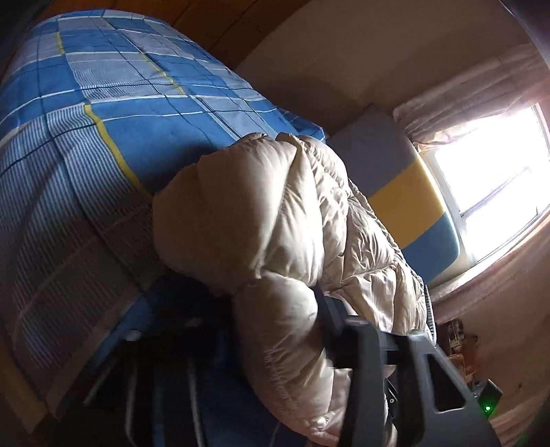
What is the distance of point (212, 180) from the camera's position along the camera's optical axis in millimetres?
92

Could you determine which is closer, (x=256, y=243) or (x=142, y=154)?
(x=256, y=243)

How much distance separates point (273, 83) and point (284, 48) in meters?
0.302

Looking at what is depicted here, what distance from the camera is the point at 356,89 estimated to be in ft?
3.536

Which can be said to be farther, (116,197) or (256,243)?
(116,197)

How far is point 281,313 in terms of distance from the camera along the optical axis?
8.0 cm

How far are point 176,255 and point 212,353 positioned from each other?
51 mm

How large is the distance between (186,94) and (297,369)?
328mm

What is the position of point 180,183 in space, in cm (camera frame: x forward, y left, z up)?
(10.1, 4.9, 2.4)

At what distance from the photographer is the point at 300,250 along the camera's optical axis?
93 millimetres

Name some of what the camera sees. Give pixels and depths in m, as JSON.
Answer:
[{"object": "bed", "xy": [102, 137], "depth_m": 0.113}]

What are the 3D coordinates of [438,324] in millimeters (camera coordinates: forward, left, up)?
(1236, -1343, -787)

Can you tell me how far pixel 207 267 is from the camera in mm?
93

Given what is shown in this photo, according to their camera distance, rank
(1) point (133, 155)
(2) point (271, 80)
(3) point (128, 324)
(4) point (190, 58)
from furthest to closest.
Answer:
(2) point (271, 80), (4) point (190, 58), (1) point (133, 155), (3) point (128, 324)

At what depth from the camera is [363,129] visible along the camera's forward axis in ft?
3.074

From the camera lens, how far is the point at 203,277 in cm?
9.7

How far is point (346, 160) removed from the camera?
1.002 metres

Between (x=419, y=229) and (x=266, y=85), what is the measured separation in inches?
55.84
